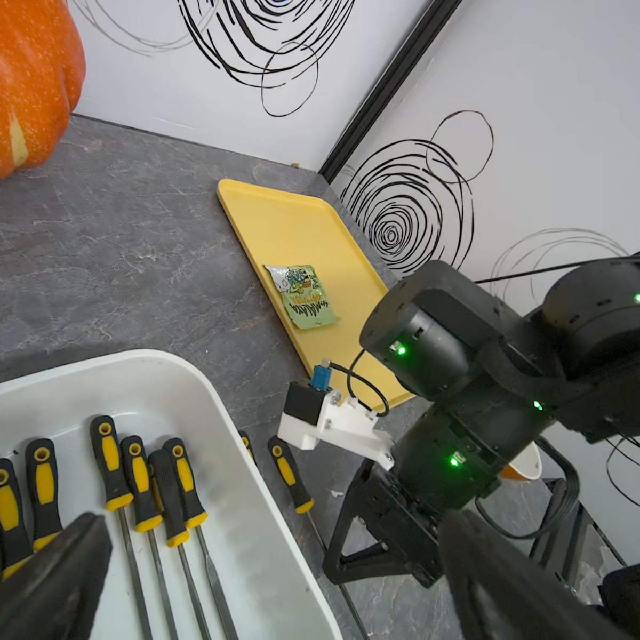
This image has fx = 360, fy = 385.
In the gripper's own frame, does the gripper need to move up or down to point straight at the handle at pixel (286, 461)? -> down
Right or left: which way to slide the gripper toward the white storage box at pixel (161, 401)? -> left
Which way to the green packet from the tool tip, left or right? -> right
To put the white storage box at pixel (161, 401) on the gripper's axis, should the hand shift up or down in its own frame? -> down
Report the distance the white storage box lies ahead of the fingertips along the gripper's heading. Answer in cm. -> ~16.5cm
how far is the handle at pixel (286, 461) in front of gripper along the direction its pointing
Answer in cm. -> ~16.9cm
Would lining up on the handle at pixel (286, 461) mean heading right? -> yes
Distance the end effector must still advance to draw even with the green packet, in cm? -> ~40.6cm
